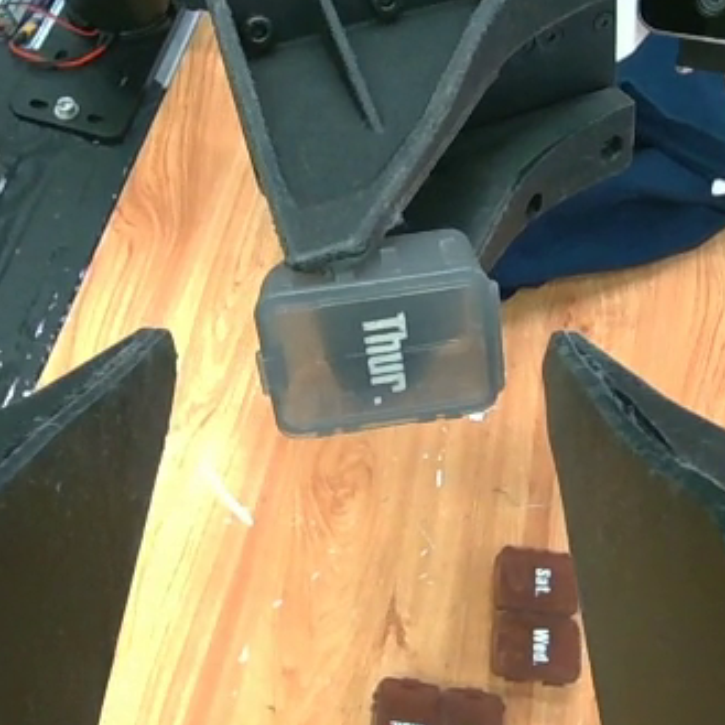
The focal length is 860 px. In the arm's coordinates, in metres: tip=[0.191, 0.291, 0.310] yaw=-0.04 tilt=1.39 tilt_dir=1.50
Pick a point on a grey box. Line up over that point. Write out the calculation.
Grey box: at (388, 340)
Going straight down, the gripper lands at: (357, 354)
Gap right in the image ≈ 0.003 m
Gap up in the image ≈ -0.001 m
Image right, in the arm's axes = (cos(yaw), sin(yaw)) = (cos(-0.04), sin(-0.04)) = (0.999, -0.040)
Image up, in the arm's axes = (-sin(yaw), cos(yaw)) = (0.040, 0.999)
Move = gap right × image right + gap up × image up = 0.003 × (0.999, -0.040) + (-0.001) × (0.040, 0.999) = (0.003, -0.001) m
Target = tip + move = (0.191, 0.291) + (0.003, -0.001) = (0.194, 0.290) m
Length of the move = √(0.003² + (-0.001)²) = 0.003 m
Lined up before moving (within 0.02 m)? 0.003 < 0.02, so yes
